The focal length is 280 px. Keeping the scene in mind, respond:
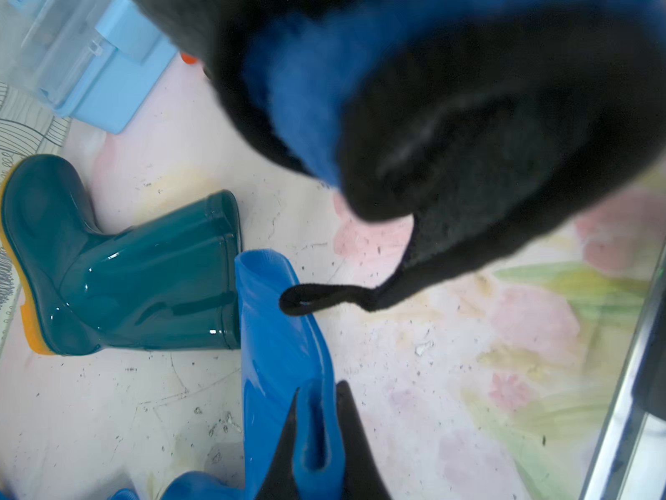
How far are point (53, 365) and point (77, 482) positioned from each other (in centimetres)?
15.1

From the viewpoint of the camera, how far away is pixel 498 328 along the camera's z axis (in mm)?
246

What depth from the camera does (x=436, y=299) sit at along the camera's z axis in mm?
260

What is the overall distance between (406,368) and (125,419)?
355 mm

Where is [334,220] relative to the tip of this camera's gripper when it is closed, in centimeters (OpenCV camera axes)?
(0.4, -7.8, 19.4)

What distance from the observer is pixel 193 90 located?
0.352 meters

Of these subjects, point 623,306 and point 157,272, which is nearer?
point 623,306

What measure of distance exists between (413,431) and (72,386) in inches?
17.75

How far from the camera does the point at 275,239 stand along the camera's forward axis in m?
0.307

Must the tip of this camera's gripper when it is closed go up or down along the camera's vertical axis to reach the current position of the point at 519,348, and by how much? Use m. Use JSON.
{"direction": "down", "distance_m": 0.028}

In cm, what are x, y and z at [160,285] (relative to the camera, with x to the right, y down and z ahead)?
(-19.4, 3.7, 30.8)

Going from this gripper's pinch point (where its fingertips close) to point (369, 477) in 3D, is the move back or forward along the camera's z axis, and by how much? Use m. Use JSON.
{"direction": "back", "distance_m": 0.033}

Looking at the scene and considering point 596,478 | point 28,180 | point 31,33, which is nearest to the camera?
point 596,478

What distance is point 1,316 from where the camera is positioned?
426 mm

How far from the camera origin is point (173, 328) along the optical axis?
30.1 centimetres

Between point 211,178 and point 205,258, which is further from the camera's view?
point 211,178

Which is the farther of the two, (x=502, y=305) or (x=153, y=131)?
(x=153, y=131)

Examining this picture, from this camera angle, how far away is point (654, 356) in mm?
212

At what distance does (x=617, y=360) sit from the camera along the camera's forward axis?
0.732 feet

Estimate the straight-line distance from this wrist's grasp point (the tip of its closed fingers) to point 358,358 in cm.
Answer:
18.7

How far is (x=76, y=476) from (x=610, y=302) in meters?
0.621

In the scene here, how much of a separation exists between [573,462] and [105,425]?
0.500 metres

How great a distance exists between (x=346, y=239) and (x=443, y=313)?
110 millimetres

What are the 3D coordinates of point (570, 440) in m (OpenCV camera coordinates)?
(0.183, 0.138, 0.228)

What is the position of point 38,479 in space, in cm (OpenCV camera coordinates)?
(-41.6, 30.3, 38.4)

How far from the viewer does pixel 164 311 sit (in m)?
0.305

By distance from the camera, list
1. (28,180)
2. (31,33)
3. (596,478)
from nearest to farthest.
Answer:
(596,478) < (31,33) < (28,180)
